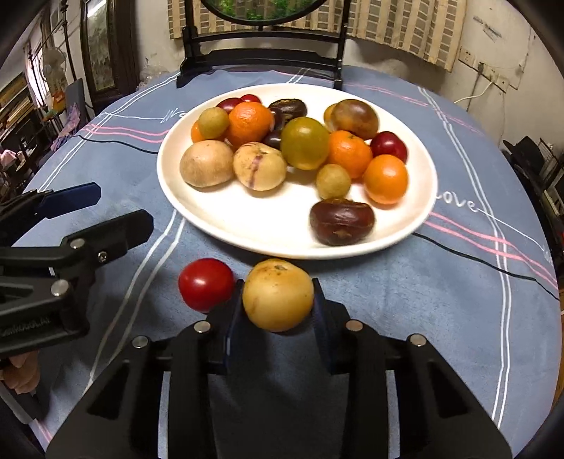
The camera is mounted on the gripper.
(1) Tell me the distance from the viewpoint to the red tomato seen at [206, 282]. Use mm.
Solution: 107
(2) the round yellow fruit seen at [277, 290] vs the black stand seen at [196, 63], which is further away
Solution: black stand
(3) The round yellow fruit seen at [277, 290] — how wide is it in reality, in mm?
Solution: 34
